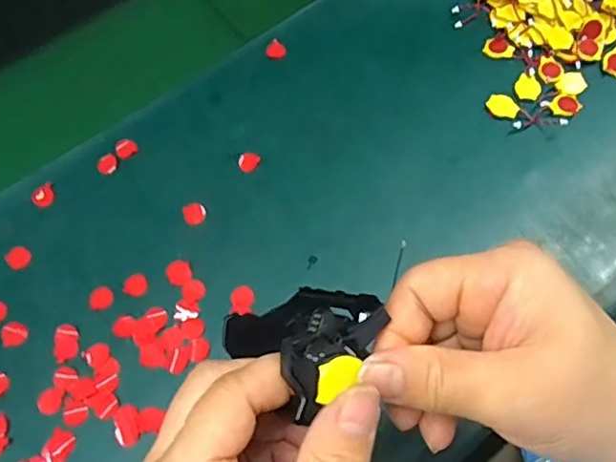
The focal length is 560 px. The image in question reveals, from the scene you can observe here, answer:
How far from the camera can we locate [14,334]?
0.393 metres

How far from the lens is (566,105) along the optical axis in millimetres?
441

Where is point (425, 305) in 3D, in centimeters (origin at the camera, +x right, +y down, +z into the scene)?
(4.5, 2.9, 21.3)

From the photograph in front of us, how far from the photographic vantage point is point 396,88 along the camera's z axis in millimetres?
463

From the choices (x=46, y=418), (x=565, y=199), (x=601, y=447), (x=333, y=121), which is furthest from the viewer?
(x=333, y=121)

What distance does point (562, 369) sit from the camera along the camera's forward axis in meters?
0.185

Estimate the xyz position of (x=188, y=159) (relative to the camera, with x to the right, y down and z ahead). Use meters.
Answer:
(-0.095, -0.056, 0.446)

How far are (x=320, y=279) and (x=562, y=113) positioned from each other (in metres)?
0.235

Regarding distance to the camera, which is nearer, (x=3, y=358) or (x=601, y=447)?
(x=601, y=447)

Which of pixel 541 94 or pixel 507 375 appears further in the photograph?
pixel 541 94

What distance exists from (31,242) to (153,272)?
99mm

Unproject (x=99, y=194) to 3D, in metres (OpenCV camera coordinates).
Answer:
(-0.161, -0.028, 0.437)

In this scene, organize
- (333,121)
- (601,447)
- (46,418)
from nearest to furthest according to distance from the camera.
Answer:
(601,447) < (46,418) < (333,121)

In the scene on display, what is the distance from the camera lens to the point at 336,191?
0.429 meters

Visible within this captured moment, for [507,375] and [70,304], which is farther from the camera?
[70,304]

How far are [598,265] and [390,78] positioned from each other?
0.218 m

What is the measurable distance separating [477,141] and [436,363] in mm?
277

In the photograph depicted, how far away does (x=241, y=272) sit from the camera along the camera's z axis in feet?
1.320

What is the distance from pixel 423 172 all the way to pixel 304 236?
10.4cm

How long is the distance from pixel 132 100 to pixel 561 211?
38.2cm

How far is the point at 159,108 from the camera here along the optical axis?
0.471 meters

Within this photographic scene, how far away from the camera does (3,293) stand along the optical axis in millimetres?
409

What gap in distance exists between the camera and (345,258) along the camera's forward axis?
406 mm
